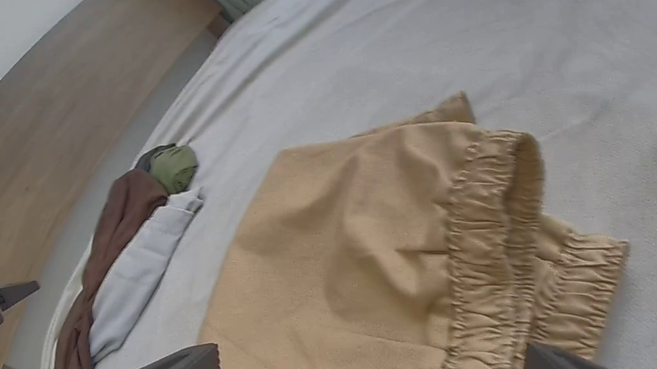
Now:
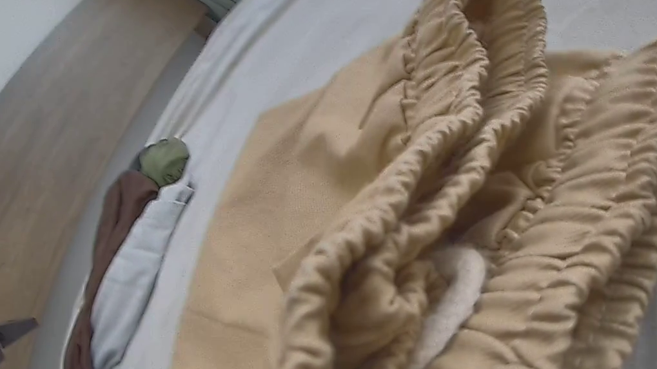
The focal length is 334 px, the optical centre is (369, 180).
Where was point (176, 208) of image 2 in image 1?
[185, 217]
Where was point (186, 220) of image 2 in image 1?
[194, 230]
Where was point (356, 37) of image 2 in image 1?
[367, 98]
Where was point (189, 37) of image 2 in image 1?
[202, 34]
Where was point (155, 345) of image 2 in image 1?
[160, 340]
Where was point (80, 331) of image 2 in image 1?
[79, 318]
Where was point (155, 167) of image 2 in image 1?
[165, 172]
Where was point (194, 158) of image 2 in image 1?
[203, 168]
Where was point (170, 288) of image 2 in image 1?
[177, 291]
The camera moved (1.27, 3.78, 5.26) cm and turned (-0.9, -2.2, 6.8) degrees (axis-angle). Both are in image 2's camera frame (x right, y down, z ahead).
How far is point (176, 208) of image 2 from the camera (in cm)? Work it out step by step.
Match in image 1: (185, 217)
Lens distortion: too large to triangulate
Depth ≈ 38.7 cm
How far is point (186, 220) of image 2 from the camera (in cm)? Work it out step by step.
Match in image 1: (194, 230)
Lens distortion: too large to triangulate
Depth ≈ 36.5 cm
